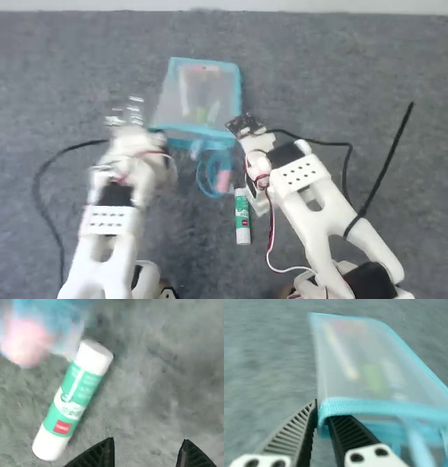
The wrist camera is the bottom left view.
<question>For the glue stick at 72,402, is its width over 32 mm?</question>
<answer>no</answer>
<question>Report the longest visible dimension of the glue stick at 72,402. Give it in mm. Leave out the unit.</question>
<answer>84</answer>
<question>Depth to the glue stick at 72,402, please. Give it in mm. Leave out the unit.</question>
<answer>137</answer>
